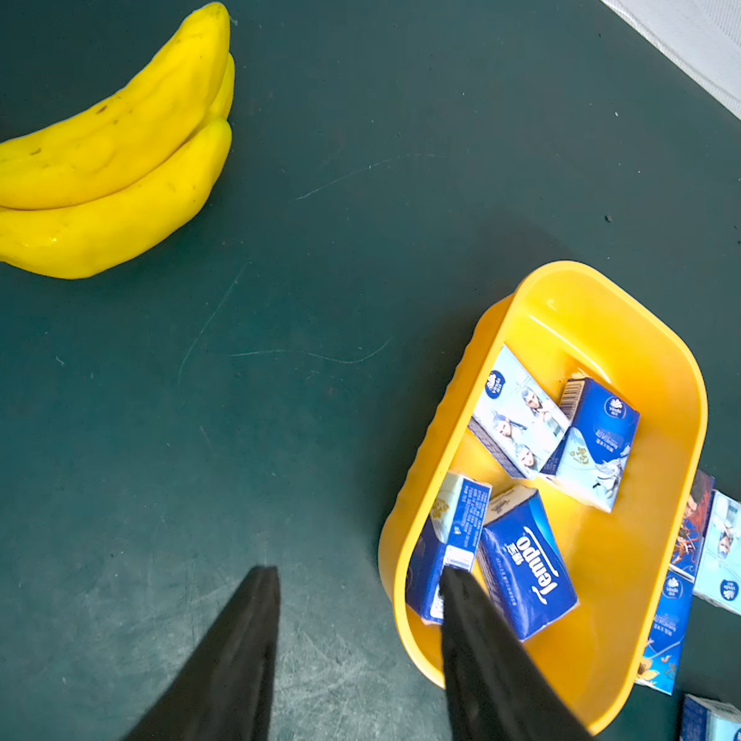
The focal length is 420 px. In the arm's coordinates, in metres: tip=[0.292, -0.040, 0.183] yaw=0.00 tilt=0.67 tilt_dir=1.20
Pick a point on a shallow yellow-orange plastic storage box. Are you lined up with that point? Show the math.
Shallow yellow-orange plastic storage box: at (571, 322)
Going straight down, the gripper lands at: (285, 490)
Offset right in the image ~ 0.208 m
Offset up in the image ~ 0.109 m
Image right, in the arm's axes = (cos(yaw), sin(yaw)) = (cos(0.00), sin(0.00)) = (1.000, 0.000)
Image up, in the arm's axes = (-sin(yaw), cos(yaw)) = (0.000, 1.000)
Move = offset right * image right + offset up * image up = 0.208 * (1.000, 0.000) + 0.109 * (0.000, 1.000) = (0.208, 0.109) m
Target = tip + move = (0.292, -0.040) + (0.208, 0.109) = (0.500, 0.069) m
Distance to move = sqrt(0.208**2 + 0.109**2) = 0.235 m
Lined up (within 0.02 m)? 0.235 >= 0.02, so no
